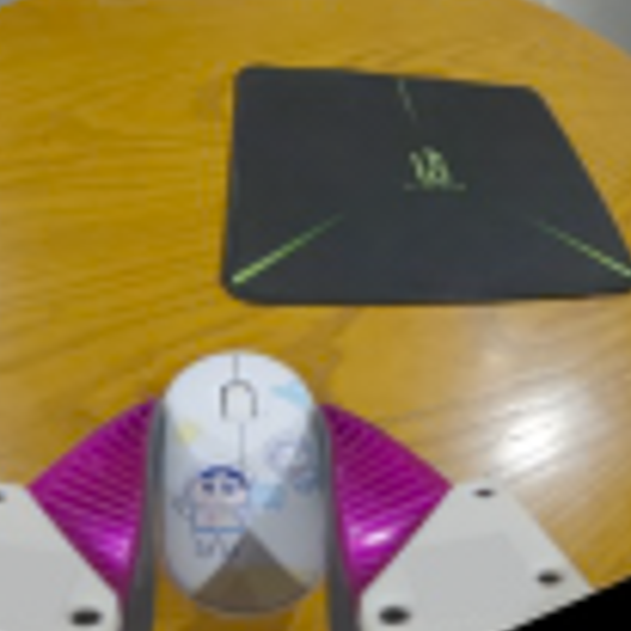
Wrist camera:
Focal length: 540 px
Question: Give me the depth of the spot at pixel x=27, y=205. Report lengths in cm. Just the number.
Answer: 26.5

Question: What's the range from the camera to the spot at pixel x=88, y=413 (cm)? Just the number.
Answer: 21.1

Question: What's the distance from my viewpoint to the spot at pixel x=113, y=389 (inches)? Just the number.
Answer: 8.7

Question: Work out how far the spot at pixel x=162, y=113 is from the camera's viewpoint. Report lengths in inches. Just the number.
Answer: 12.6

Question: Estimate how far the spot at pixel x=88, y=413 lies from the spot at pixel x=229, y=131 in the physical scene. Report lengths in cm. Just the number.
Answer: 19.5

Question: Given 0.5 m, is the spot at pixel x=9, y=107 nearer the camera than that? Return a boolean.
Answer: True

